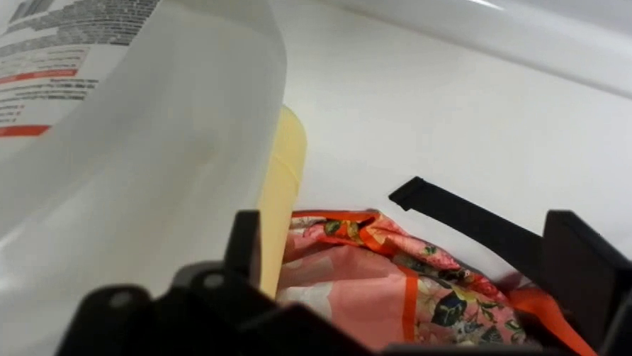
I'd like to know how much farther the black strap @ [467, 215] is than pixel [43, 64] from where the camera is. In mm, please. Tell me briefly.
Looks like 216 millimeters.
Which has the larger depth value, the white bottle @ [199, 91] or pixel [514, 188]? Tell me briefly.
Probably pixel [514, 188].
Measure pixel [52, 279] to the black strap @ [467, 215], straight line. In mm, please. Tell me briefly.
Just about 352 millimeters.
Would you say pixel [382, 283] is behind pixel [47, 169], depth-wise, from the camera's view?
yes
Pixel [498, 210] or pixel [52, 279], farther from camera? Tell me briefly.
Pixel [498, 210] lies farther out.
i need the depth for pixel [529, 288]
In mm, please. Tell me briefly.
Its depth is about 501 millimeters.
